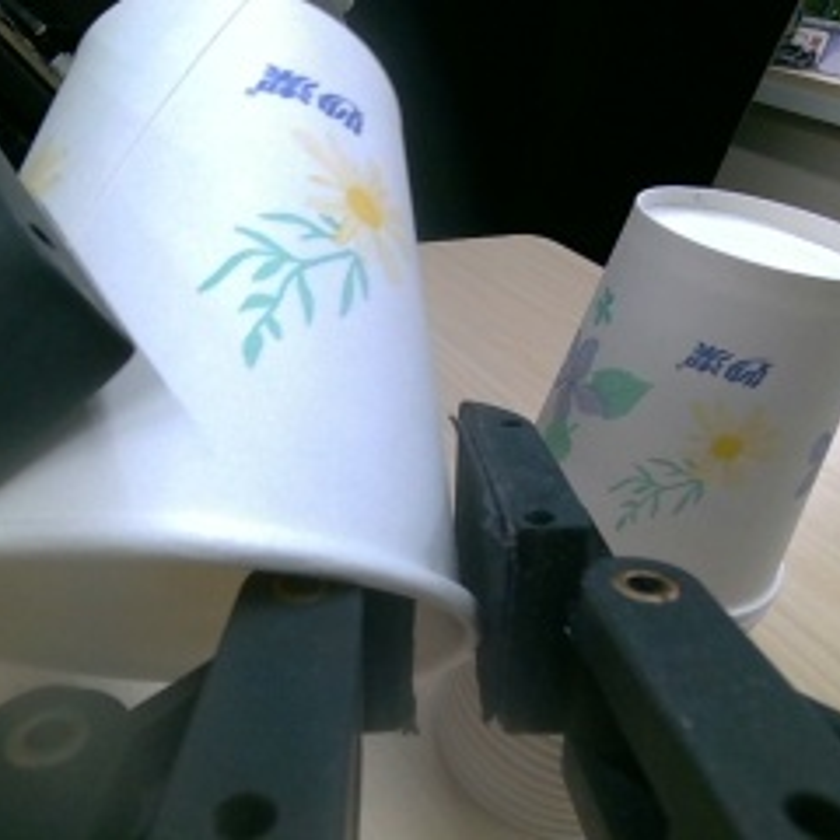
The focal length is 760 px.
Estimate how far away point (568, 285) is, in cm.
60.0
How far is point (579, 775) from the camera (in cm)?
7.1
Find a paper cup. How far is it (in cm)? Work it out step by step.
Location: (691, 411)
Edge pixels: (575, 337), (832, 439)
Size in the image = √((832 - 575)² + (439 - 337)²) = 277 px
True size ≈ 5.6 cm
Distance = focal length × true size / size in the image = 760 × 5.6 / 277 = 15.4 cm
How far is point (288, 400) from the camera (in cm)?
7.2
